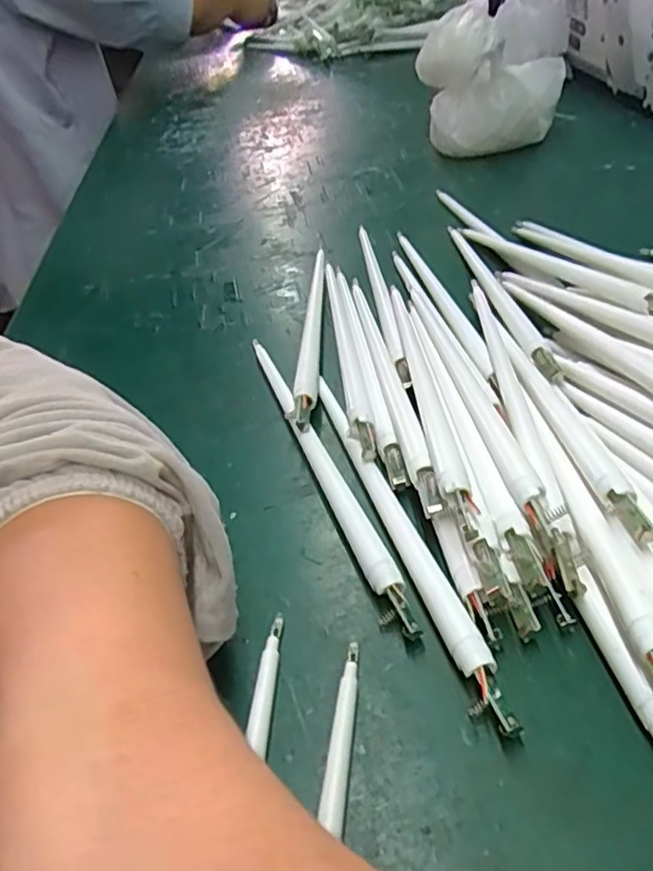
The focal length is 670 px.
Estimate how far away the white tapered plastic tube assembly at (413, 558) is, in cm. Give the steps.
Opposite edges: (324, 382), (483, 708)
Actual span ≈ 13.9 cm
Span in pixels = sqrt((483 - 324)^2 + (708 - 382)^2) = 363 px
Distance from the camera = focal length * actual span / span in pixels = 670 * 13.9 / 363 = 25.7 cm
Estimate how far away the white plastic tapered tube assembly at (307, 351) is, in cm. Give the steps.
Opposite edges: (318, 251), (303, 430)
Actual span ≈ 10.1 cm
Span in pixels = sqrt((318 - 303)^2 + (430 - 251)^2) = 180 px
Distance from the camera = focal length * actual span / span in pixels = 670 * 10.1 / 180 = 37.6 cm
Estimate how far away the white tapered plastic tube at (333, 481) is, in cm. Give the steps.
Opposite edges: (265, 350), (411, 640)
Actual span ≈ 14.3 cm
Span in pixels = sqrt((411 - 265)^2 + (640 - 350)^2) = 325 px
Distance from the camera = focal length * actual span / span in pixels = 670 * 14.3 / 325 = 29.5 cm
